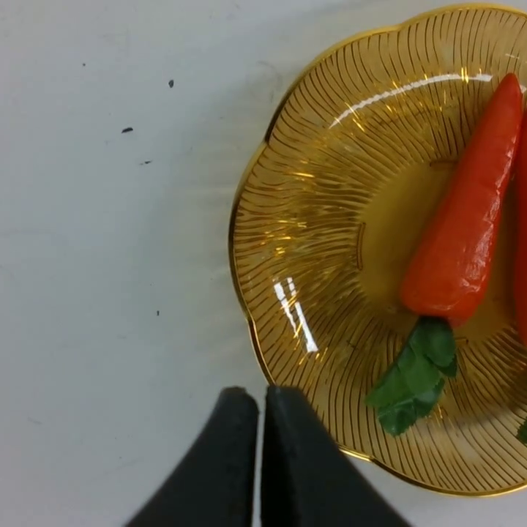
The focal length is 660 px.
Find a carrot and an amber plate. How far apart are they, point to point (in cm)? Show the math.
Carrot: pixel (443, 286), depth ≈ 33.9 cm
Amber plate: pixel (349, 169), depth ≈ 37.3 cm
Offset across the image ≈ 7.8 cm
Depth offset = 37.3 - 33.9 = 3.4 cm
Straight-line distance = sqrt(offset across the image^2 + depth offset^2) = sqrt(7.8^2 + 3.4^2) = 8.5 cm
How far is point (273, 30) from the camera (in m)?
0.385
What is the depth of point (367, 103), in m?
0.360
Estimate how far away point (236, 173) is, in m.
0.379
